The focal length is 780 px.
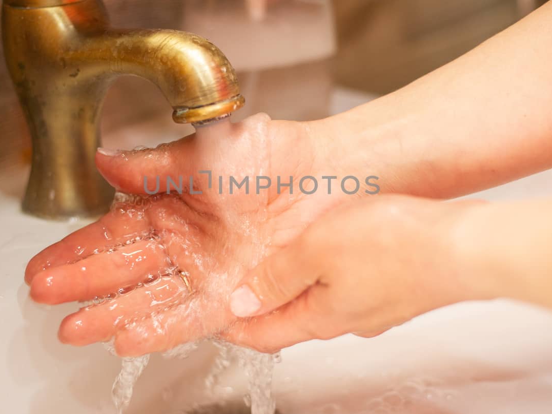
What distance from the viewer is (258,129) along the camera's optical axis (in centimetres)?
51

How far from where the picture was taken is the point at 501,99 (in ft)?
1.73

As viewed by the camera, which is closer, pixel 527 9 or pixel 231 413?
pixel 231 413

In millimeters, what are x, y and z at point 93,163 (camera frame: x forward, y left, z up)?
(569, 134, 32)

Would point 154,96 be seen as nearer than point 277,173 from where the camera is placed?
No

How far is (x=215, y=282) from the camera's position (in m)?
0.51

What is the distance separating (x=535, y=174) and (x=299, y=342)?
0.32m

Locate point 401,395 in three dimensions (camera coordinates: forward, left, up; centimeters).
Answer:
(56, -9, -13)

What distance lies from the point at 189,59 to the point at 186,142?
8 centimetres

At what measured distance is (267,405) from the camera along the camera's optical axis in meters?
0.53

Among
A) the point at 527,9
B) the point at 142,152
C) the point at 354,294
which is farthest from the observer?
the point at 527,9

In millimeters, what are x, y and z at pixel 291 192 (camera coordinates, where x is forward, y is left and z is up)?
(539, -11, 10)

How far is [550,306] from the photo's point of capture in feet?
1.21

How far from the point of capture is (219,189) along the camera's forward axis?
51 cm

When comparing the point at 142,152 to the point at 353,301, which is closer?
the point at 353,301

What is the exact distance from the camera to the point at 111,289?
50cm

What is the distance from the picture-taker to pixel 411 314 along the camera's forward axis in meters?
0.43

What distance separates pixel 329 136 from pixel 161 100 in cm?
22

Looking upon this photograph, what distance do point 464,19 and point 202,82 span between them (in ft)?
1.89

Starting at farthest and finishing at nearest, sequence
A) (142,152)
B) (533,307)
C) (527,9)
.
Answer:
(527,9) > (533,307) > (142,152)

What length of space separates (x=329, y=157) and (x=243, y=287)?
0.43 feet

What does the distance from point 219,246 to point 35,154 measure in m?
0.16

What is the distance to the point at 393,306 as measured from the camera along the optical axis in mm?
427
